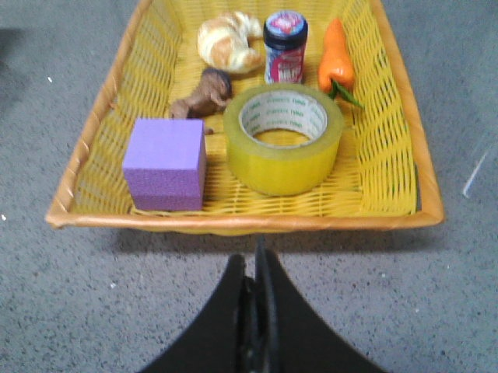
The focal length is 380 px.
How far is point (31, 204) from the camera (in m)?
0.374
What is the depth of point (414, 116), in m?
0.332
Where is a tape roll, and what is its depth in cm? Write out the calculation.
Pixel: (274, 170)
Opposite edges: (226, 139), (339, 139)
Size in the image = 339 - 226 = 113 px
True size ~ 9.9 cm
Distance = focal length * true size / size in the image = 380 * 9.9 / 113 = 33.3 cm
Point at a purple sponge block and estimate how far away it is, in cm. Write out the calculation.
Pixel: (165, 157)
Opposite edges: (164, 119), (164, 209)
Size in the image = 209 - 119 = 90 px
True size ~ 7.9 cm
Distance = focal length * true size / size in the image = 380 * 7.9 / 90 = 33.4 cm
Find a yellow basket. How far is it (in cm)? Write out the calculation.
Pixel: (381, 186)
Opposite edges: (88, 117), (419, 117)
Size in the image = 419 - 88 = 331 px
True size ~ 29.5 cm
Distance = focal length * true size / size in the image = 380 * 29.5 / 331 = 33.9 cm
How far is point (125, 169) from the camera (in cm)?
30.5
